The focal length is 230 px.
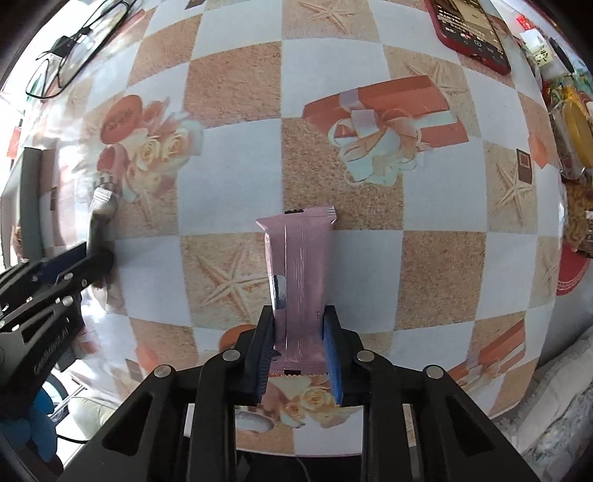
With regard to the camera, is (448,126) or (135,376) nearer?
(448,126)

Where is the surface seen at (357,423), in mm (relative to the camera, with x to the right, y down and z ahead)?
(101, 286, 279)

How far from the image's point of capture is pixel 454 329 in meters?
0.248

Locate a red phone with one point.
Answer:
[471,33]

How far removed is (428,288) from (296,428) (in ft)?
0.987

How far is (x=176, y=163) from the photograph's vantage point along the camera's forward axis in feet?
0.817

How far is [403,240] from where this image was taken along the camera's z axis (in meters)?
0.239

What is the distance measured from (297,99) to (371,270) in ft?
0.712

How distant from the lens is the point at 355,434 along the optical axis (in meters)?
0.282

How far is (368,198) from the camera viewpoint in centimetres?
23.7

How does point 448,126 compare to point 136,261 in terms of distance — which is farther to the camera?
point 136,261

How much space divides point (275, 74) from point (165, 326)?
38.3 cm

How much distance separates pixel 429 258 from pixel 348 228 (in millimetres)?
109

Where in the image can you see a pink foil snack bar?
[298,267]

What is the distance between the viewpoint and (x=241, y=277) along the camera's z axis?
0.264 meters

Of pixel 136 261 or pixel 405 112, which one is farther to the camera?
pixel 136 261

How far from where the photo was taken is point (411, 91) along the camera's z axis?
20.5 centimetres

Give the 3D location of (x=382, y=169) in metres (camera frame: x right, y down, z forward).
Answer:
(0.097, -0.089, 0.229)

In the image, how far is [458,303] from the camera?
0.243m
